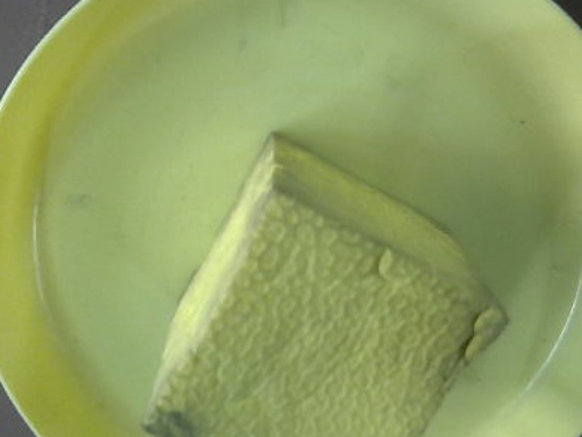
Query: For this image, is the camera closer to the point at [171, 115] or not, when compared with the point at [276, 250]? Yes or no?
Result: No
Query: When you look at this photo, can you tell me which of the two, the yellow block at [319, 352] or the point at [63, 316], is positioned farther away from the camera that took it?
Result: point at [63, 316]
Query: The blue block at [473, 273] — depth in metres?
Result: No blue block visible
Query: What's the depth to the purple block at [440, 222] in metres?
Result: Purple block not found
